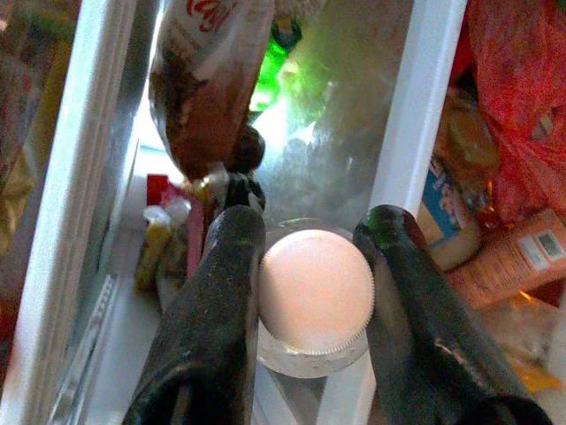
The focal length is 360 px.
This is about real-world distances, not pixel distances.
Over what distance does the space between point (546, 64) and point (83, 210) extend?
0.957ft

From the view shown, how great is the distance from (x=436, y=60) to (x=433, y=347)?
188 millimetres

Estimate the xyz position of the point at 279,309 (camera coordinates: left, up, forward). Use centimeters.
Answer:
(0.1, -2.2, 8.1)

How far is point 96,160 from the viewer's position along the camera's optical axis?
14.8 centimetres

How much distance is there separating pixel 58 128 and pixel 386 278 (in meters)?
0.128

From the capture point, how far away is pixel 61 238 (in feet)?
0.458

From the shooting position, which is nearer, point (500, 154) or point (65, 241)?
point (65, 241)

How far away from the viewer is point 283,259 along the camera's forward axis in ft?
0.273

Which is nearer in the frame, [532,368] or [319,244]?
[319,244]

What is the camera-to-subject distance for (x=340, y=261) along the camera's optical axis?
0.274 ft

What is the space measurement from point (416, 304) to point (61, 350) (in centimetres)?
16.2

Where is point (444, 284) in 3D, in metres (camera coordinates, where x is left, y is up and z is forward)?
(-0.031, -0.014, 0.069)

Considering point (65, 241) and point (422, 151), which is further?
point (422, 151)

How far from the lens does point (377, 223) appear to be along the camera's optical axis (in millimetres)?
92

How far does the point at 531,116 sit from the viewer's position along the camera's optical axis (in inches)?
9.98

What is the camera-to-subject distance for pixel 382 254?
8.1cm

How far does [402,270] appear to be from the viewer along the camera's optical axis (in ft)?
0.241

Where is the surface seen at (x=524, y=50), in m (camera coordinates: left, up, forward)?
(-0.164, 0.110, 0.246)

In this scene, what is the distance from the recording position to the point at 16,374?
0.143 meters

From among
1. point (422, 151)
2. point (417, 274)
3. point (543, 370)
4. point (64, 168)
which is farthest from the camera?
point (543, 370)

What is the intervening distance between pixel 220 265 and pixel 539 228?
295 millimetres

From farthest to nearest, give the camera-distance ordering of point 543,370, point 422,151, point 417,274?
point 543,370 → point 422,151 → point 417,274

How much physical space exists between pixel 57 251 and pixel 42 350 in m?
0.044
